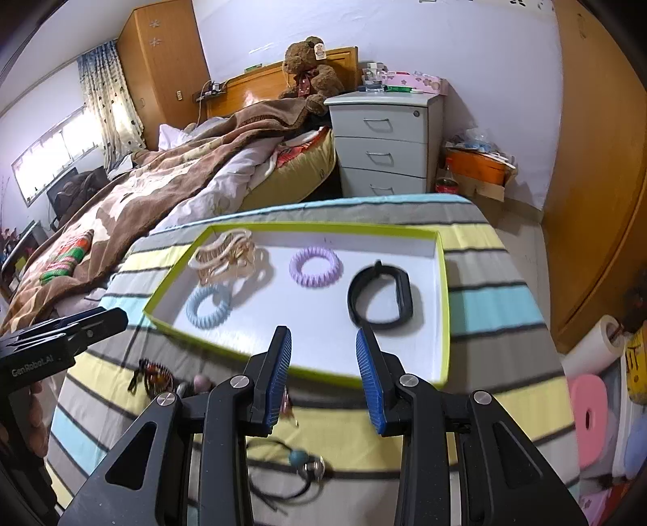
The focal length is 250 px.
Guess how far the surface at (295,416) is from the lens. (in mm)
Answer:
156 mm
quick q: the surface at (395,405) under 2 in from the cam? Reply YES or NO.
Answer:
NO
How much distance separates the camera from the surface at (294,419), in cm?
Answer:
15.4 cm
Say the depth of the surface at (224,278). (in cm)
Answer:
23.6 cm
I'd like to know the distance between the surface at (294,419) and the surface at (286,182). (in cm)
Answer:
81.9 cm
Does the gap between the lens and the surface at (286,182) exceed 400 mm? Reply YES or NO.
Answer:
YES
